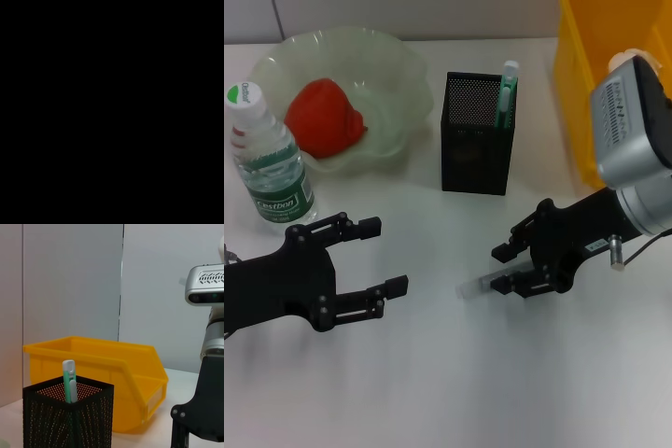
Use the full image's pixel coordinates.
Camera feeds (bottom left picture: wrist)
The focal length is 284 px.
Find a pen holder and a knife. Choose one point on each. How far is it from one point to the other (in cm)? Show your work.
Pen holder: at (67, 417), depth ≈ 28.1 cm
Knife: at (69, 380), depth ≈ 35.0 cm
Gap in the image plane ≈ 3.0 cm
Depth gap = 35.0 - 28.1 = 6.9 cm
Straight-line distance = √(gap in the image plane² + depth gap²) = √(3.0² + 6.9²) = 7.5 cm
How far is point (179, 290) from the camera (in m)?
0.886
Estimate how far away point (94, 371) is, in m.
0.438
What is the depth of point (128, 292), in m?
0.913
